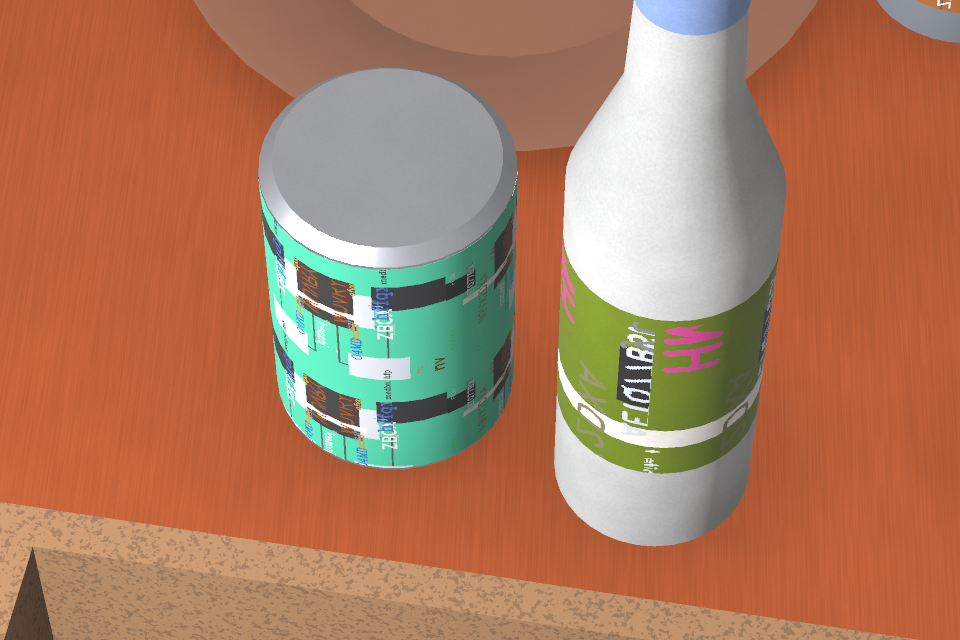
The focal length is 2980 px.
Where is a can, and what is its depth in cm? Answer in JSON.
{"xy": [391, 264], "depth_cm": 82.9}
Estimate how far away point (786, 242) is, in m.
0.97
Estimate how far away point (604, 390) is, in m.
0.84
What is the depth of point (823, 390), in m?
0.93
